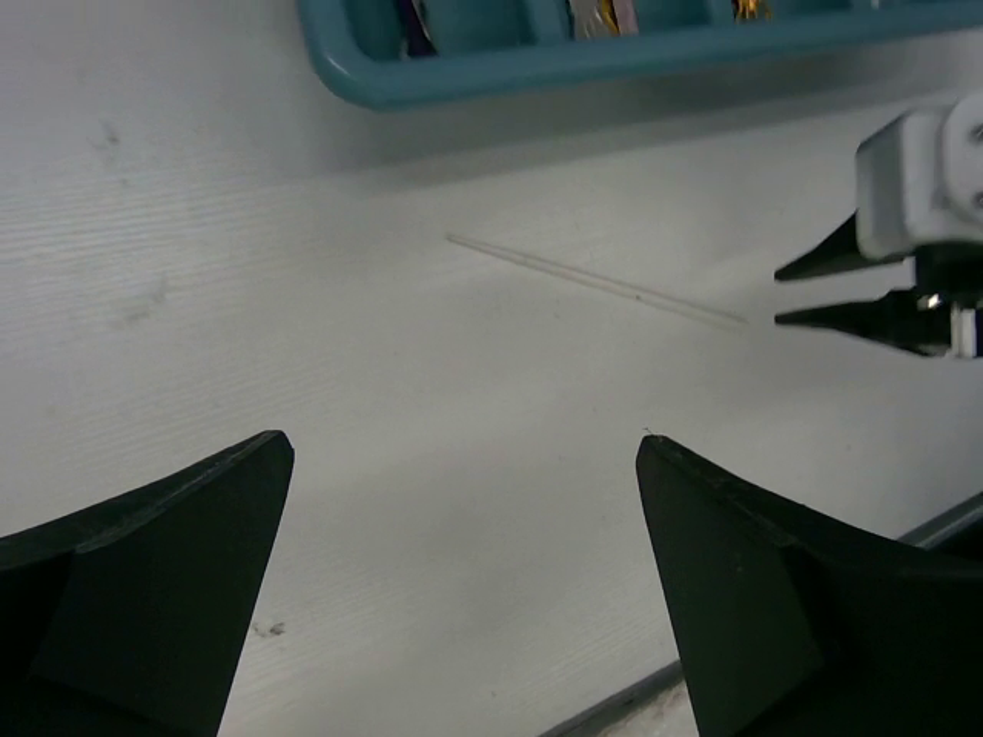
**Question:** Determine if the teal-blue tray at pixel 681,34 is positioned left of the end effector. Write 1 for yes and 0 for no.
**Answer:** 0

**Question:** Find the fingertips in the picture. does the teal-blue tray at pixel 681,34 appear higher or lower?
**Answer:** higher

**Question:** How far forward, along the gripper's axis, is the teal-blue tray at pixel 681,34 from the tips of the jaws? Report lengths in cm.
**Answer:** 24.8 cm

